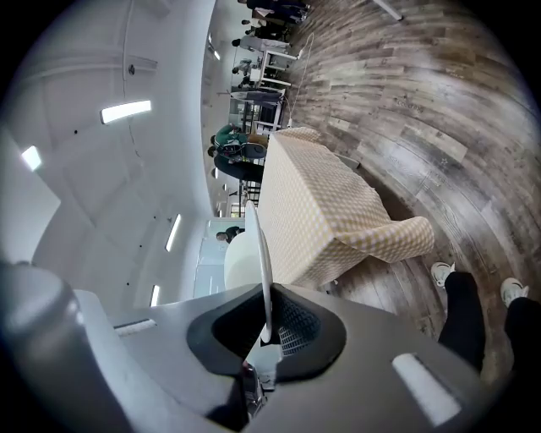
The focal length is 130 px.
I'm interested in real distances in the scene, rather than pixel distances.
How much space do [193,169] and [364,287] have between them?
4.68 m

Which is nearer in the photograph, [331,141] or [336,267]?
[336,267]

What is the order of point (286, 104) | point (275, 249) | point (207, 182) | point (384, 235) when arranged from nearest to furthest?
point (384, 235) < point (275, 249) < point (286, 104) < point (207, 182)

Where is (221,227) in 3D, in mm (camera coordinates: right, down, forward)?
(-1932, 367, 4849)

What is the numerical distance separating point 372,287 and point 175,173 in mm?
5115

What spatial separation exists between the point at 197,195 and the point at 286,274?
190.23 inches

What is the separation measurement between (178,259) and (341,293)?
177.81 inches

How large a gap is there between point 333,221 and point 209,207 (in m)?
5.25

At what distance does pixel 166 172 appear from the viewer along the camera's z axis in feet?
10.93

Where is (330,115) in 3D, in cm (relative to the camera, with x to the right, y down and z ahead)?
(67.1, -115.3, 111.7)

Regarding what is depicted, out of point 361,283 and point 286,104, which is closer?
point 361,283

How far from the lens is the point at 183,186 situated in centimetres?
387.5

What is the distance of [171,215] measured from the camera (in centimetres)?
390.1

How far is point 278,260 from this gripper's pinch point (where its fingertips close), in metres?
0.43

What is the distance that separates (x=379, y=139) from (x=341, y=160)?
12.73 inches

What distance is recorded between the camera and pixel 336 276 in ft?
1.29

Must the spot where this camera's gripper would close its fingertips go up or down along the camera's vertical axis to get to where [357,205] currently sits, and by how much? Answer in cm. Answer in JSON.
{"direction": "up", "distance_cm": 8.5}

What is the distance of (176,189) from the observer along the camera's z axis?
3.87 m

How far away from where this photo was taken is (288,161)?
1.363ft

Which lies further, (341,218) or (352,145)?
(352,145)

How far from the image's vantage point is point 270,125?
284.8 centimetres

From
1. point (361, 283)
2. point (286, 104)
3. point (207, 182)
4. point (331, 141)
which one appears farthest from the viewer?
point (207, 182)

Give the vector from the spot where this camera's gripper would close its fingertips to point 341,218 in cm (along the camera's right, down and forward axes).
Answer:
(14.9, -5.3, 12.9)

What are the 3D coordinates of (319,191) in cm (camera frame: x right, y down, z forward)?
(11.7, -6.4, 28.8)

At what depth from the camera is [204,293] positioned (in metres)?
3.10

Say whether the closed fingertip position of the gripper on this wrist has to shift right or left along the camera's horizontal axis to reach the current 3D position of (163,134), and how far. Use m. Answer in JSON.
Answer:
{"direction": "left", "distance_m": 2.980}

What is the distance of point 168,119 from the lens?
2.32 meters
